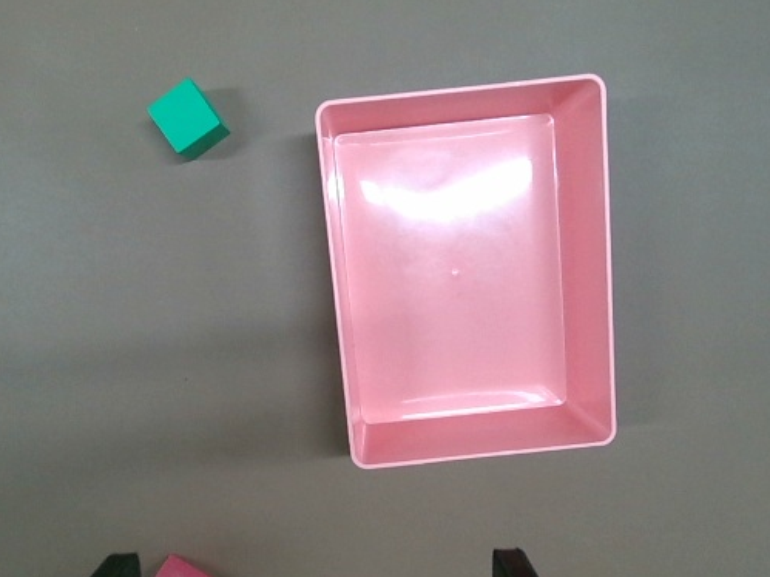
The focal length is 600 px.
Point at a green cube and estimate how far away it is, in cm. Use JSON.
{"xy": [184, 114], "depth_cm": 53.6}
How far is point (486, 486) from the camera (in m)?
0.647
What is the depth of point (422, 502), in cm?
65.1
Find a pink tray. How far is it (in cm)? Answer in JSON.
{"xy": [468, 227], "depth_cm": 59.9}
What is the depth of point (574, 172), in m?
0.555
